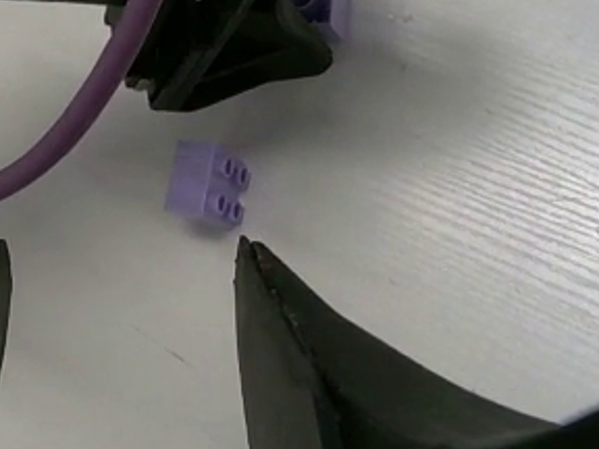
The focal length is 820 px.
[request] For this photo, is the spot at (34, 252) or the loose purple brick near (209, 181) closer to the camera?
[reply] The loose purple brick near (209, 181).
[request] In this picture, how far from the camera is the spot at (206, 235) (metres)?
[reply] Approx. 0.372 m.
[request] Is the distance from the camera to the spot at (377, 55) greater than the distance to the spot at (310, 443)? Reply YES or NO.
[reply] YES.
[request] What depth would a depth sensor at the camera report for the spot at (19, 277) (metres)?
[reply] Approx. 0.402 m.
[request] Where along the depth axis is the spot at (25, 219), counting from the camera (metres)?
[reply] Approx. 0.408 m.
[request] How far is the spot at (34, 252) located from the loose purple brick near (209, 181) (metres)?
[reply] Approx. 0.118 m.
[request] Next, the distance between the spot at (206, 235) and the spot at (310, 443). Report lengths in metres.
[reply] Approx. 0.294 m.
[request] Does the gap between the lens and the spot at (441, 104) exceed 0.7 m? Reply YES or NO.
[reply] NO.
